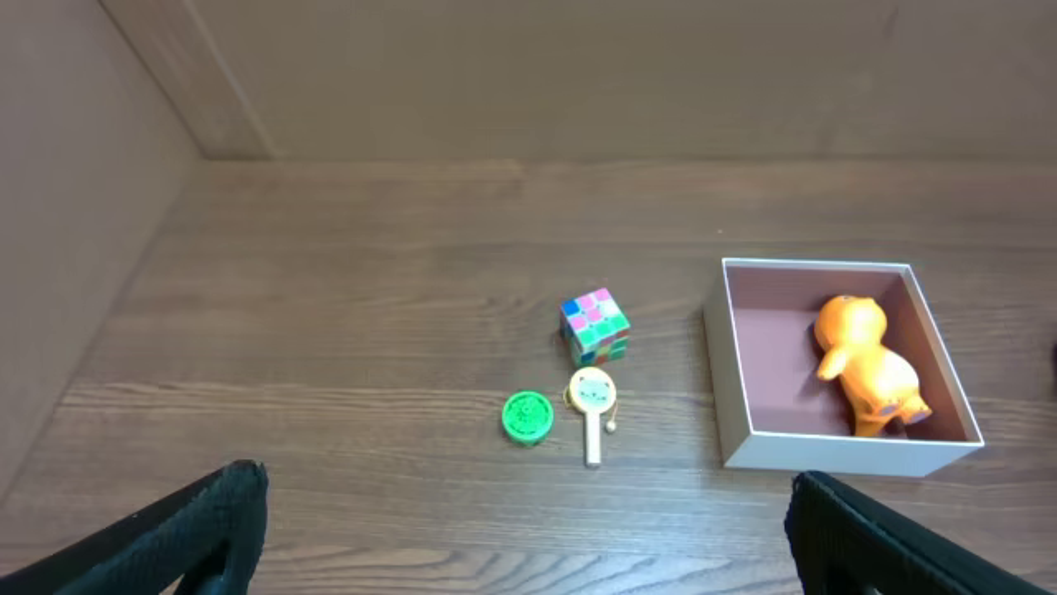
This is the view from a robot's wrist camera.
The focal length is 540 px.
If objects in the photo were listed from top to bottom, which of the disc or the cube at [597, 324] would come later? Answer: the disc
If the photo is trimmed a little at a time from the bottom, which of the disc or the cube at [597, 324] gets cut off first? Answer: the disc
